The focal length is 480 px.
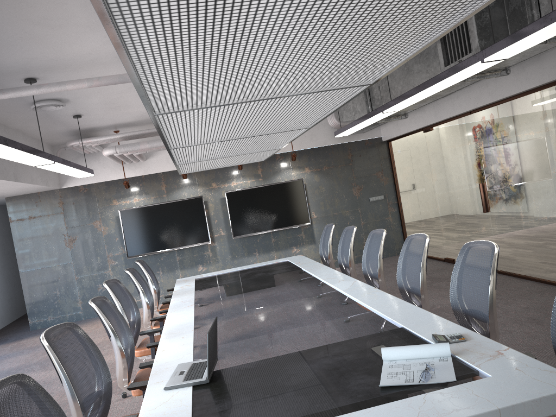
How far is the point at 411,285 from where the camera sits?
418cm

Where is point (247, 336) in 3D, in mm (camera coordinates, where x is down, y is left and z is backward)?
(932, 224, -3509)

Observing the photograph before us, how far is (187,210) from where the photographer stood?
30.8ft

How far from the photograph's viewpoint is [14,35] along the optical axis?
12.7 feet

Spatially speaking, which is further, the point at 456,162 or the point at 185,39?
the point at 456,162

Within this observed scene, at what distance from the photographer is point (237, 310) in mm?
4400

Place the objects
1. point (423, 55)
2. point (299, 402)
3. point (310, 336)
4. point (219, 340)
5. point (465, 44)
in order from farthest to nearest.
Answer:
point (423, 55) > point (465, 44) > point (219, 340) > point (310, 336) > point (299, 402)

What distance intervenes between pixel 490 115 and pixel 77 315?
7935 mm

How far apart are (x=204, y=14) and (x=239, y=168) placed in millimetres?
7634

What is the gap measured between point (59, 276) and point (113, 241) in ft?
3.84

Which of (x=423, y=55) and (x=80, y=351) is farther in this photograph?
(x=423, y=55)

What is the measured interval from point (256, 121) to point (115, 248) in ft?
21.1

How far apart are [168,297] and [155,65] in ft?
16.1

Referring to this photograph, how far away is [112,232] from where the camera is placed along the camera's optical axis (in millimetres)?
9278

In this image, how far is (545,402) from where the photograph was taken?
1.93 metres

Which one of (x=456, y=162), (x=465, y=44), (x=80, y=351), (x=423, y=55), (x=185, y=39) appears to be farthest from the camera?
(x=456, y=162)

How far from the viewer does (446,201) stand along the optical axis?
8305 mm

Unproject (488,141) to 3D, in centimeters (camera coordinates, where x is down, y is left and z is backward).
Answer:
(-95, -299, -685)

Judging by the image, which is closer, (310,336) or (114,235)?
(310,336)

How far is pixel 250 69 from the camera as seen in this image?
2.20 meters

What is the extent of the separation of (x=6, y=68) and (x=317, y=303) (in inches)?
144

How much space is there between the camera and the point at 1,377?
20.5ft

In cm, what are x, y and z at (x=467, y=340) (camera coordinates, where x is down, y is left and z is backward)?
(73, -105, -266)
